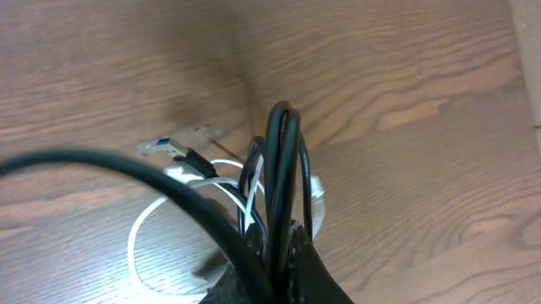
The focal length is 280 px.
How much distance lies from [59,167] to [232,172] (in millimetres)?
155

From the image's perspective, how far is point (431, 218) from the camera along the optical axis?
0.360 metres

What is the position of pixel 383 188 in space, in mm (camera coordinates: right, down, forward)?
(143, 47, 339)

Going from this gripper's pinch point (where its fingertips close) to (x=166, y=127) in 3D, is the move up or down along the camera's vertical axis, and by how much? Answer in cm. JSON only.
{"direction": "up", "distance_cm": 5.8}

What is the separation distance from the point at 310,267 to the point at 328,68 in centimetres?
29.1

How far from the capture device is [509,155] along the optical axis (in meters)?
0.405

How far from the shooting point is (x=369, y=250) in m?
0.332

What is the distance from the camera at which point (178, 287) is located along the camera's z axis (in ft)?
0.879

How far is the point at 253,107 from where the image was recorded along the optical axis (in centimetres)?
29.3

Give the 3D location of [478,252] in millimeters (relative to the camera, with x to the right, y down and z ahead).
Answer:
(297, 143, 384)

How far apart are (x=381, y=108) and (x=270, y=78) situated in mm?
147

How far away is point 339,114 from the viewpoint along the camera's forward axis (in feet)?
1.061

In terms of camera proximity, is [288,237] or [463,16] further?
[463,16]

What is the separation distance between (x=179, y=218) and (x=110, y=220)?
6.1cm

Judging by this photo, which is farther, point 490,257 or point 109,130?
point 490,257

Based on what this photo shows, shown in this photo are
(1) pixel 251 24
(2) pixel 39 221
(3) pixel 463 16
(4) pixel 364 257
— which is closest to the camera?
(2) pixel 39 221

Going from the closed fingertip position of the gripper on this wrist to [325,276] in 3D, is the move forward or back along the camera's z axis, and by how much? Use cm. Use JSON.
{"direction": "back", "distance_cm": 3.5}

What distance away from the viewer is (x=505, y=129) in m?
0.404

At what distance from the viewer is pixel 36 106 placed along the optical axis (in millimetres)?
237

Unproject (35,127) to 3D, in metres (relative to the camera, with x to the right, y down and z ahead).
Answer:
(-0.203, -0.021, 0.237)

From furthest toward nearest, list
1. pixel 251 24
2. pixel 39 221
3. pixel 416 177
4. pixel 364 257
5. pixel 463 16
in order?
1. pixel 463 16
2. pixel 416 177
3. pixel 364 257
4. pixel 251 24
5. pixel 39 221

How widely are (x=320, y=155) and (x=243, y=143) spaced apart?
0.297 ft

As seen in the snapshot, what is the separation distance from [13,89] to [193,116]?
151 millimetres

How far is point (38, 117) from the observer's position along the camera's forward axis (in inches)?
9.35

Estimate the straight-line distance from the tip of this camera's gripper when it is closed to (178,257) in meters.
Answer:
0.206

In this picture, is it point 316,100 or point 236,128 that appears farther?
point 316,100

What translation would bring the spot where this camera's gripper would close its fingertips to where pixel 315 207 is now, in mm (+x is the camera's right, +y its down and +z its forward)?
(54, 29, 217)
